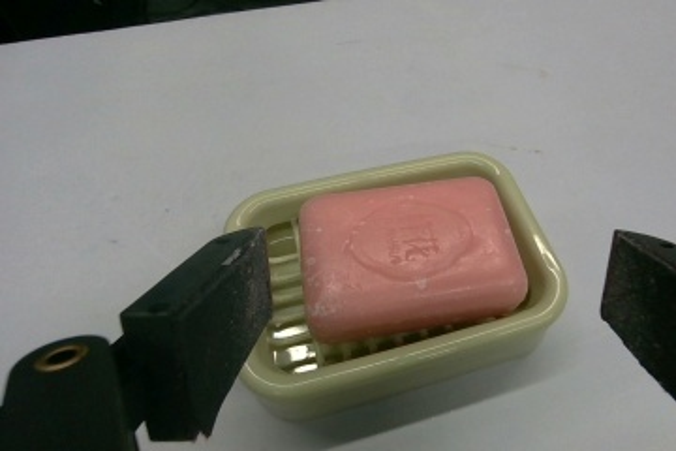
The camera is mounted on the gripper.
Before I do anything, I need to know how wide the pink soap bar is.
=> roughly 5.1 cm
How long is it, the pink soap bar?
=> roughly 7.5 cm
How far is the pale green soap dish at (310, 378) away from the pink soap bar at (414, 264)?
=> roughly 5.0 cm
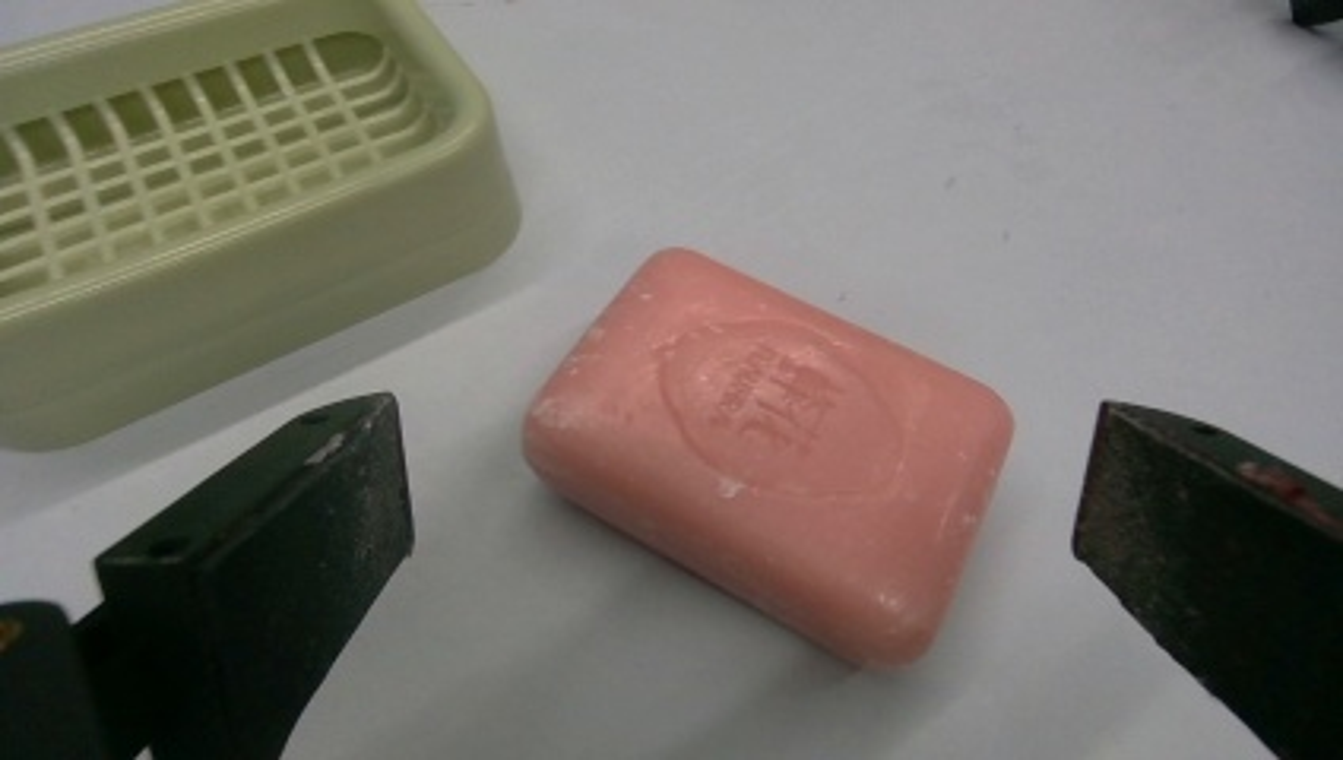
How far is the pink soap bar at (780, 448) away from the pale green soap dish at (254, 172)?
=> roughly 13.9 cm
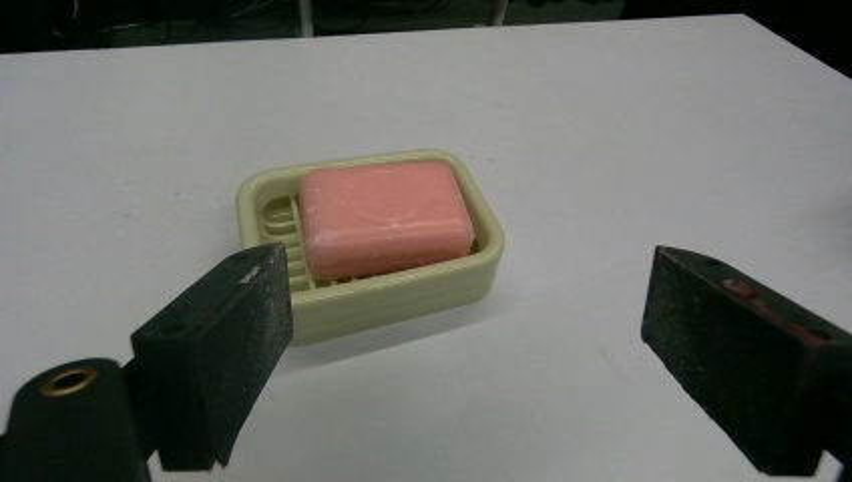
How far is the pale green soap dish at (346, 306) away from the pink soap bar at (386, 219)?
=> roughly 4.2 cm
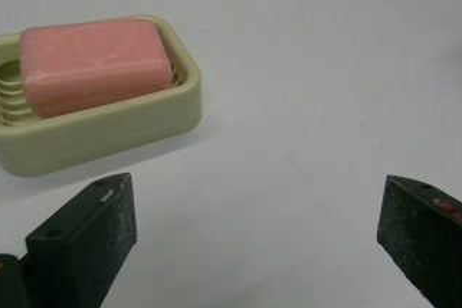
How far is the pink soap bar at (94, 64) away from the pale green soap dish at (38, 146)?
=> roughly 5.1 cm
